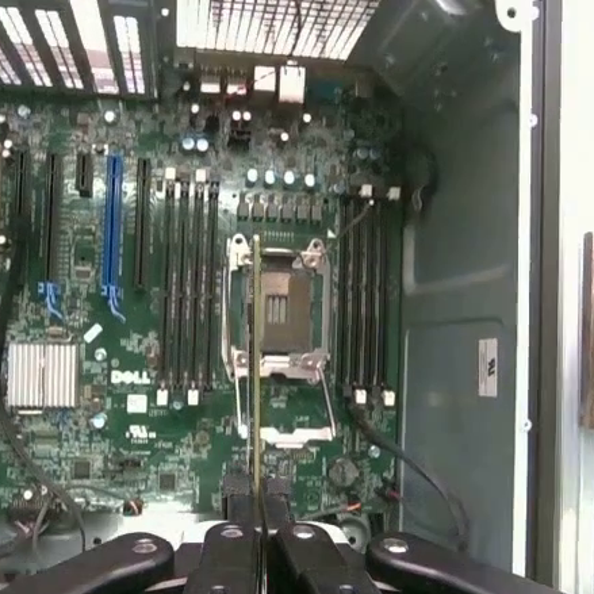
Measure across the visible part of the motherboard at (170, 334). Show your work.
Real size ~ 29.1 cm
Edge pixels: (170, 98), (170, 513)
Size in pixels = 513 - 98 = 415 px
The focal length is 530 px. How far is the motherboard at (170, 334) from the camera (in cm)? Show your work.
Depth = focal length * real size / size in pixels = 530 * 29.1 / 415 = 37.2 cm
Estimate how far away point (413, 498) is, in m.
0.362
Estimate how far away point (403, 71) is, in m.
0.320
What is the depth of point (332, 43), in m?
0.331
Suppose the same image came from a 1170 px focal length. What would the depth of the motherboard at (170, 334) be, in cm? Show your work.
Depth = focal length * real size / size in pixels = 1170 * 29.1 / 415 = 82.0 cm
